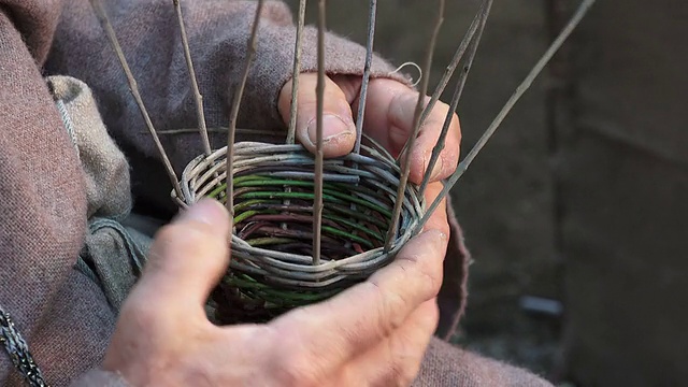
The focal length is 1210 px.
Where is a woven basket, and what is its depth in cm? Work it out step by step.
Pixel: (290, 224)
Edges: (181, 204), (424, 202)
Size in pixels = √((424 − 181)² + (204 − 202)²) = 243 px
Real size ≈ 9.2 cm
Depth = focal length × real size / size in pixels = 1210 × 9.2 / 243 = 45.8 cm
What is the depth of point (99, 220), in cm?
49.8
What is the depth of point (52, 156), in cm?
46.4
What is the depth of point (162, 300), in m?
0.370
